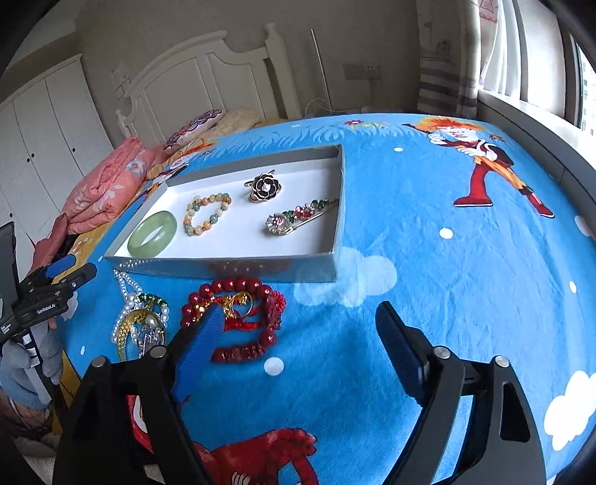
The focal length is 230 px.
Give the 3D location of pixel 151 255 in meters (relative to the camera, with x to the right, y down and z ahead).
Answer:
(-0.172, 0.010, 0.227)

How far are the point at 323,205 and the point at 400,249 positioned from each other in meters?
0.08

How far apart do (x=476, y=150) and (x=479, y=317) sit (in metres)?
0.28

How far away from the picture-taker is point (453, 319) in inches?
4.64

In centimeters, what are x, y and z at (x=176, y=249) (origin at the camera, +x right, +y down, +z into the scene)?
(-13.9, 0.2, 23.3)

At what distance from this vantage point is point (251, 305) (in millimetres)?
157

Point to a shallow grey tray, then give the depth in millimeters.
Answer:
[238,267], 163 millimeters

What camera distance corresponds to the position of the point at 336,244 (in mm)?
142

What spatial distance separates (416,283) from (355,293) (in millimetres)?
44

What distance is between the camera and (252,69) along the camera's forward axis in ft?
3.00

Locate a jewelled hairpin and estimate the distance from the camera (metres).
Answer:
(298, 217), 0.205 metres

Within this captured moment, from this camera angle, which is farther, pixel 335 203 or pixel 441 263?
pixel 335 203

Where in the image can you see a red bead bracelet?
[238, 317]

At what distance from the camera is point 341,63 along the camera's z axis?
0.82 m

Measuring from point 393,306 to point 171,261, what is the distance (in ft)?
0.59

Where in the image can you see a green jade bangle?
[152, 233]

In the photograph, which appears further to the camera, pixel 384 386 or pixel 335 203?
pixel 335 203

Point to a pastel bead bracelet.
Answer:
(206, 213)

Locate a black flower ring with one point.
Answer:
[263,187]

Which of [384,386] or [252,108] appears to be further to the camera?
[252,108]

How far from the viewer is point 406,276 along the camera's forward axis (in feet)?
0.49

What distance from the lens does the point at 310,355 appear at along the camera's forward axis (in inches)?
5.06

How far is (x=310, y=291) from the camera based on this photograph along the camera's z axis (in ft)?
0.53
